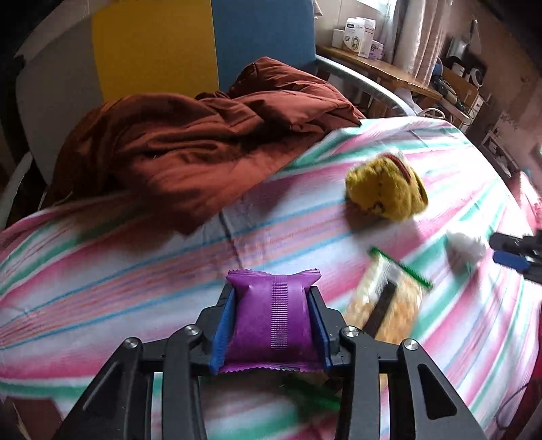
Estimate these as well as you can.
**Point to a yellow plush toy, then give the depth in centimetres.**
(386, 193), 14cm

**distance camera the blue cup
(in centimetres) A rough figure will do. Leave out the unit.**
blue cup not visible

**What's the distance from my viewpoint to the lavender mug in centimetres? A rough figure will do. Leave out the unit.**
no lavender mug in this image

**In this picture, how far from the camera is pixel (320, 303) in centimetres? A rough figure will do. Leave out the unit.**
9

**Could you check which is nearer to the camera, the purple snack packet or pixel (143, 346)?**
pixel (143, 346)

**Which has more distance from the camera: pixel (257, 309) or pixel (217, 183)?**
pixel (217, 183)

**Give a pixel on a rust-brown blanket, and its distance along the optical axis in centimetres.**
(190, 149), 13cm

